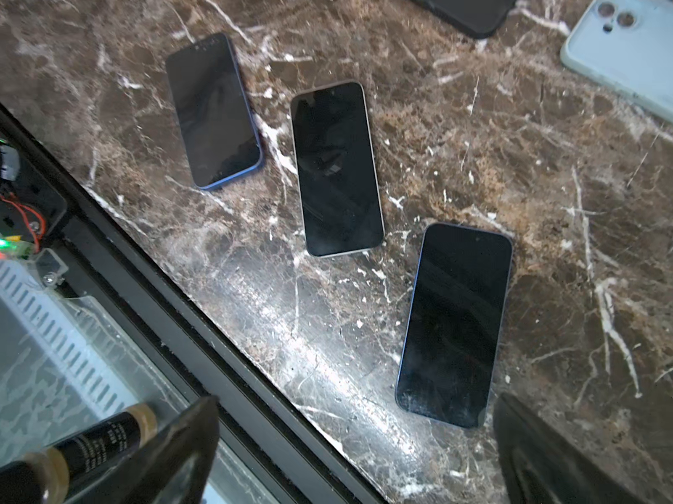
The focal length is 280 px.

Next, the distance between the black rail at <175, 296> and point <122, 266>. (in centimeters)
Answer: 6.5 cm
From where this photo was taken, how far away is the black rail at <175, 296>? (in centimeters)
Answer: 27.8 cm
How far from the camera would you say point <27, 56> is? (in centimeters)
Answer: 34.7 cm
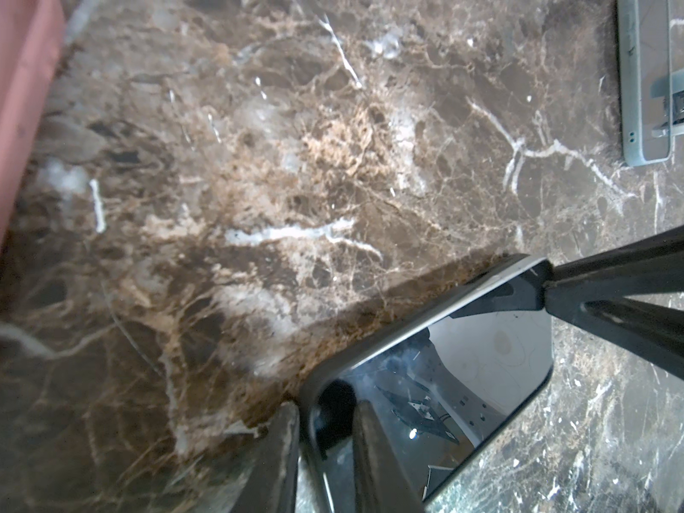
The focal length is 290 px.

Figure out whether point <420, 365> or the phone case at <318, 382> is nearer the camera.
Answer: the phone case at <318, 382>
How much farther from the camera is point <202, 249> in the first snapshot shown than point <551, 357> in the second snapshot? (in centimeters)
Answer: 10.6 cm
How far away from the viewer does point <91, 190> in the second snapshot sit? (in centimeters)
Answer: 6.9 cm
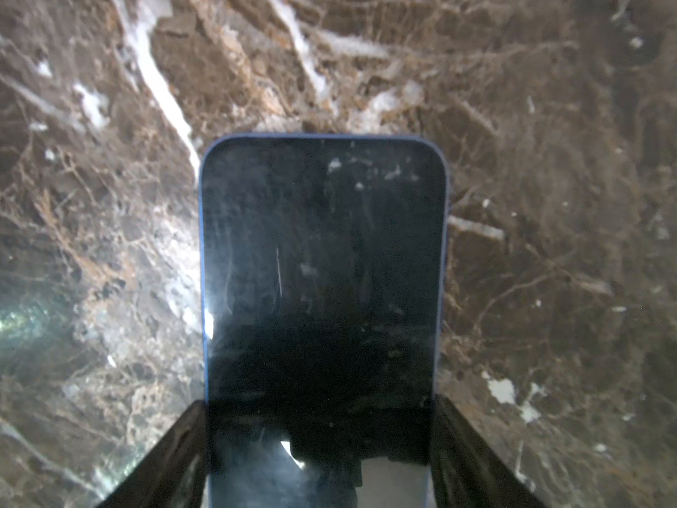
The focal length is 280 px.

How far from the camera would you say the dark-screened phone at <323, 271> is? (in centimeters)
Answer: 8.6 cm
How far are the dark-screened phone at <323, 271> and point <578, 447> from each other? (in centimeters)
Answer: 10.6 cm
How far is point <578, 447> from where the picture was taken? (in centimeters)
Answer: 10.4 cm
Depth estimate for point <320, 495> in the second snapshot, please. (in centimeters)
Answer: 9.8 cm
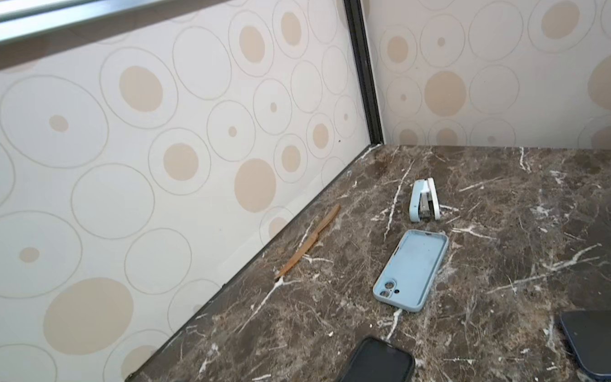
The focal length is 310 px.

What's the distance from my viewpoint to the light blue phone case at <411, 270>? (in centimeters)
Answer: 44.6 cm
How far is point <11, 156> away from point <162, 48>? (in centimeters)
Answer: 23.3 cm
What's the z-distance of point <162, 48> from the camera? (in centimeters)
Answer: 50.9 cm
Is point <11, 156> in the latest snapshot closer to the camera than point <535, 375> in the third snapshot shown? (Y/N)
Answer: N
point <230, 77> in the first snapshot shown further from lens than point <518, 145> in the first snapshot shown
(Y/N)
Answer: Y
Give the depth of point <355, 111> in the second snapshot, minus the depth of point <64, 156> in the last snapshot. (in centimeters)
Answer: -32.6 cm
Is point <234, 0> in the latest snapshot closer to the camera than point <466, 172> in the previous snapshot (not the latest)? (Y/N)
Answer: N
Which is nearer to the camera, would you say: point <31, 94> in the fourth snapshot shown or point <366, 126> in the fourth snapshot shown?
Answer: point <31, 94> in the fourth snapshot shown
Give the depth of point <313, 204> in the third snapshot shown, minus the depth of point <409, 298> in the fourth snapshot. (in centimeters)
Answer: -32.3 cm
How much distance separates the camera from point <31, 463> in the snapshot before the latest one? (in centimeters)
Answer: 9.6 cm
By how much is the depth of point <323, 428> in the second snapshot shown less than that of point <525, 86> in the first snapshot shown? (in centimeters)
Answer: 14.2 cm
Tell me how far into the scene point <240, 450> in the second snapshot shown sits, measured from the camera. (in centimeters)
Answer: 9.0 cm
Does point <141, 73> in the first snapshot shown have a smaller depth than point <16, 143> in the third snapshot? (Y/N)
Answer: N
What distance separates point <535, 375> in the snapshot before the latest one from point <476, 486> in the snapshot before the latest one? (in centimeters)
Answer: 4.7 cm
